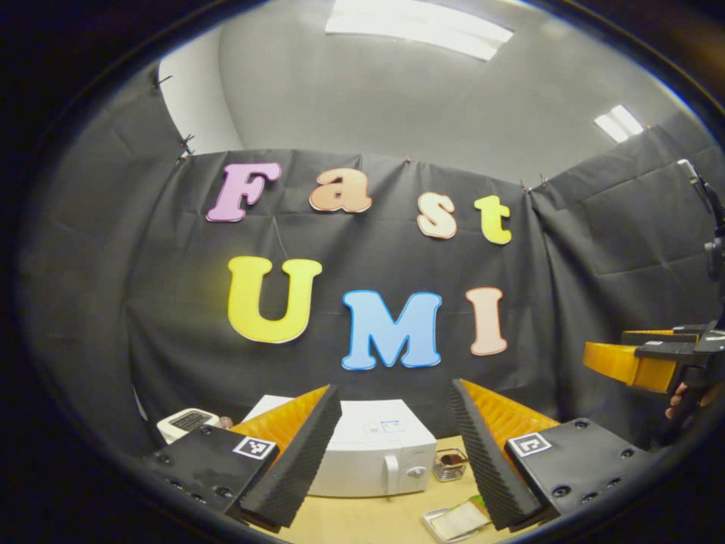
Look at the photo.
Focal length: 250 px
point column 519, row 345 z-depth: 84.5 cm
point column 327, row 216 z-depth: 92.0 cm
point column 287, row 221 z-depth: 89.2 cm
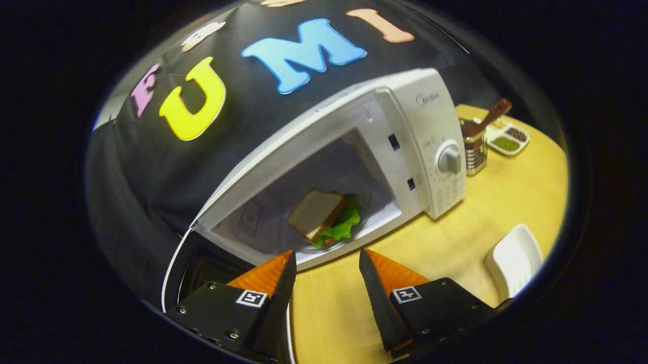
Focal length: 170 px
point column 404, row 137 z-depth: 14.3 cm
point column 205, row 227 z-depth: 18.6 cm
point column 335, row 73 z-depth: 38.5 cm
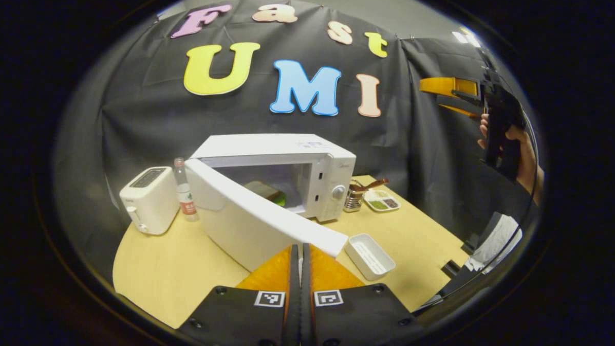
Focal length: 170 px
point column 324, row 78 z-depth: 71.5 cm
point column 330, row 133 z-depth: 85.5 cm
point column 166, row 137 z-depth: 49.0 cm
